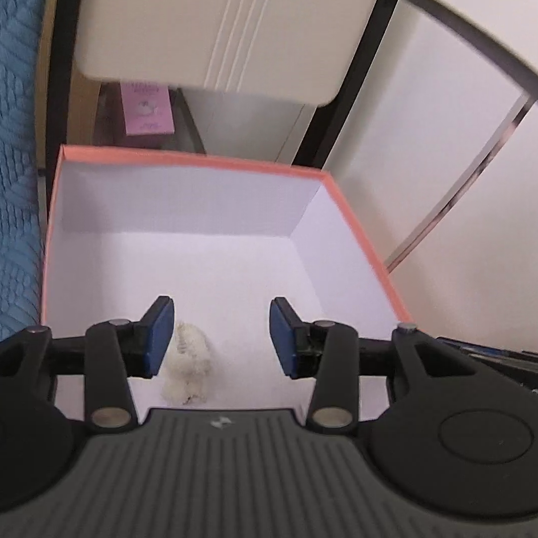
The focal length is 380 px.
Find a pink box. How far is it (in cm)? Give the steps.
Pixel: (141, 105)
Endpoints: (112, 114), (172, 114)
Span in pixels = 172 - 112 = 60 px
Actual span ≈ 18.6 cm
Distance = focal length * actual span / span in pixels = 380 * 18.6 / 60 = 117.8 cm
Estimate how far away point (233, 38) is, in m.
0.339
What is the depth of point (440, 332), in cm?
38.9
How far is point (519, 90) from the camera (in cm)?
28.4
